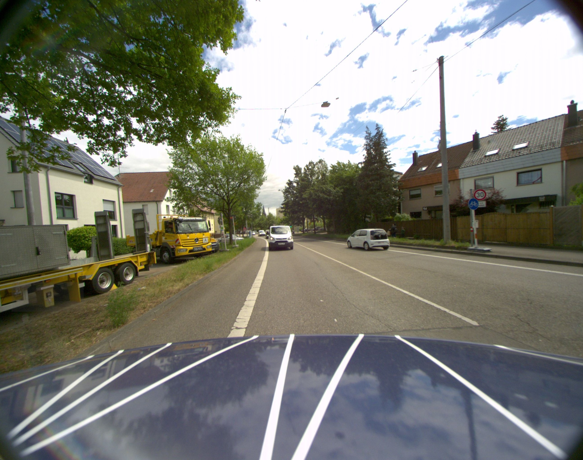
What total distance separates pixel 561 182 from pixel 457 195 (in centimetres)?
645

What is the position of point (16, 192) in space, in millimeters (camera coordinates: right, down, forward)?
(-22186, -3179, 16476)

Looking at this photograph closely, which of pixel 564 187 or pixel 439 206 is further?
pixel 439 206

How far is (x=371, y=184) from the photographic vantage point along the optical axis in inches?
956

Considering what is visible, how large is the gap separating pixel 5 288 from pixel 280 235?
42.1 feet

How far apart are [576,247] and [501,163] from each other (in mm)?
12893

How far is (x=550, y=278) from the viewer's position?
6163 millimetres

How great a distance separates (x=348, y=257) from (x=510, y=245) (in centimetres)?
892

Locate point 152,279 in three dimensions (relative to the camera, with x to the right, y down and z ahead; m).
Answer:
(-5.38, 1.81, 7.84)

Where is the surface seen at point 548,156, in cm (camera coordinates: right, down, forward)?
(1989, -593, 1594)

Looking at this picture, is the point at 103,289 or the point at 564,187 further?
the point at 564,187

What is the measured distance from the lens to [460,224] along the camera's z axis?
46.5ft

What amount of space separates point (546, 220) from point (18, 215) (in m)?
34.7

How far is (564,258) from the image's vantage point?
815 centimetres

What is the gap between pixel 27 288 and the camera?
14.1ft

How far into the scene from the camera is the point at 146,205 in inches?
1301

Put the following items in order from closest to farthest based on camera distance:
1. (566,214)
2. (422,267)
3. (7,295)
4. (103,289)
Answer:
(7,295) < (103,289) < (422,267) < (566,214)

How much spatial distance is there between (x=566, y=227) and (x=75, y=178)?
34.6 meters

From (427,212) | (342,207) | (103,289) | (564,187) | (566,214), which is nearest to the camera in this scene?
(103,289)

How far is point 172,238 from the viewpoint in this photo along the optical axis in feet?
37.4

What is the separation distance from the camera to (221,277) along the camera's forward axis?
762 cm

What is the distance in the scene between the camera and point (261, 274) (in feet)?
25.9

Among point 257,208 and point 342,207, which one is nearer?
point 342,207
